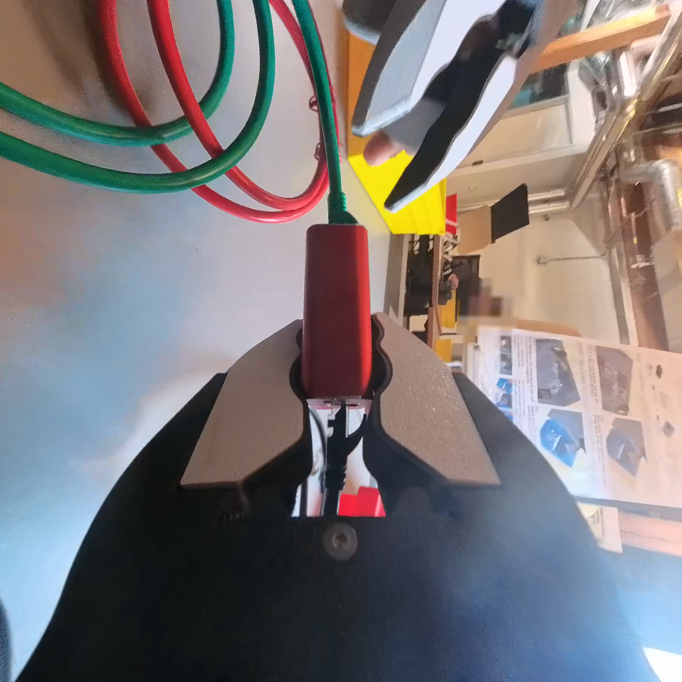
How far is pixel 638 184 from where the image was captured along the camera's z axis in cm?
352.2

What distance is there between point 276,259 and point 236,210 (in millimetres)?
75

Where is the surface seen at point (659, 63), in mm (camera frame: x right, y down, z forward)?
(3219, -2805, 2895)

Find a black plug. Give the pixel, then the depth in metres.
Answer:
(337, 435), 0.104 metres

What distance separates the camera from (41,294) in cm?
9.5

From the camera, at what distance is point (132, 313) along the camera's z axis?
0.399 feet

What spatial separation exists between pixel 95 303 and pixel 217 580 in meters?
0.111

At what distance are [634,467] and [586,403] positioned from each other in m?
0.129

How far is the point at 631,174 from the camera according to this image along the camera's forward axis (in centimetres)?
331.2

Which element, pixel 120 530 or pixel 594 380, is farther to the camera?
pixel 594 380

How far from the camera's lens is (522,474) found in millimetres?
64

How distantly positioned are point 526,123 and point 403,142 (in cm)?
641.7

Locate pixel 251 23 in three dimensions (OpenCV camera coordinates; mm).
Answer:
(-59, -207, 187)

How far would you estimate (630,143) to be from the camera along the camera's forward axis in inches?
135.48

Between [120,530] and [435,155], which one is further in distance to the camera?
[435,155]

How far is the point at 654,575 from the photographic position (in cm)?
195.7

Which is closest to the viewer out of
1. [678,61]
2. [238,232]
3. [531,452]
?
[531,452]

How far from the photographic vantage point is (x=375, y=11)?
10.8cm
